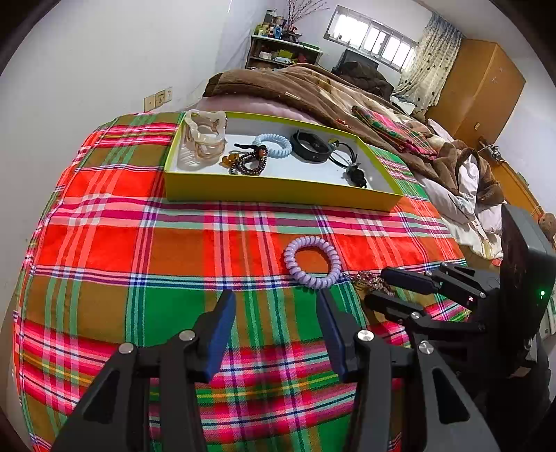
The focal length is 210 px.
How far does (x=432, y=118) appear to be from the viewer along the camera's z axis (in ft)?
5.66

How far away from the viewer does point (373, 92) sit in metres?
1.71

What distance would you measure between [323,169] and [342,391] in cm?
25.8

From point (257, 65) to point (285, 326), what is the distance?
250.4 centimetres

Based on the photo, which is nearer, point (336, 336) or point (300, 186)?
point (336, 336)

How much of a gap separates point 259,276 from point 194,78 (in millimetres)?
1553

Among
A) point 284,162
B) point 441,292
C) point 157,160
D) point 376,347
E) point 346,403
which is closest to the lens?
point 376,347

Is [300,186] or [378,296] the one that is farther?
[300,186]

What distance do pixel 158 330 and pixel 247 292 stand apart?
0.07m

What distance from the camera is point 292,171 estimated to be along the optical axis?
9.91 inches

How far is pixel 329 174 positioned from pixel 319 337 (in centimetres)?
20.8

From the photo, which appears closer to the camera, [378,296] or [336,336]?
[336,336]

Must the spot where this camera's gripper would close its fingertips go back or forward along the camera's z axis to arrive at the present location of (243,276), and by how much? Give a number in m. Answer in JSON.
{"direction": "forward", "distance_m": 0.027}

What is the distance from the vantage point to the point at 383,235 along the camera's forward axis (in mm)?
229

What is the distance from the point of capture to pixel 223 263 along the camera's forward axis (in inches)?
6.28

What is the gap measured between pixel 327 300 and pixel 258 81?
54.1 cm

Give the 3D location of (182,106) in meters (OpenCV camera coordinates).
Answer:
(-0.618, -0.884, 1.134)

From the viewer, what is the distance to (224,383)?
11.0 cm

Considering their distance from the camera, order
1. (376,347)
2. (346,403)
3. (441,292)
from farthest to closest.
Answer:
(441,292), (346,403), (376,347)

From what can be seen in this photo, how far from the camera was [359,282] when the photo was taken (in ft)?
0.59

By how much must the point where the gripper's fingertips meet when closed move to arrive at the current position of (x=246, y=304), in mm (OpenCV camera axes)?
(-20, 11, 16)

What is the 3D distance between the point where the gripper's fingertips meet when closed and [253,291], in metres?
0.03

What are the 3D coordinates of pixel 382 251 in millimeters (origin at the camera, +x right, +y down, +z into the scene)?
(118, 14, 214)

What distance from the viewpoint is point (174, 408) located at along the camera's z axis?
42 millimetres

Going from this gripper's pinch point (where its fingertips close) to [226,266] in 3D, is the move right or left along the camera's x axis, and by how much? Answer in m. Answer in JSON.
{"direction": "left", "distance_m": 0.036}

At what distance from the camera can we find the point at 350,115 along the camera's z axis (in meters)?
0.64

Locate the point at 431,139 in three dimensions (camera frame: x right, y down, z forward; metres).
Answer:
(0.777, -0.495, 0.765)
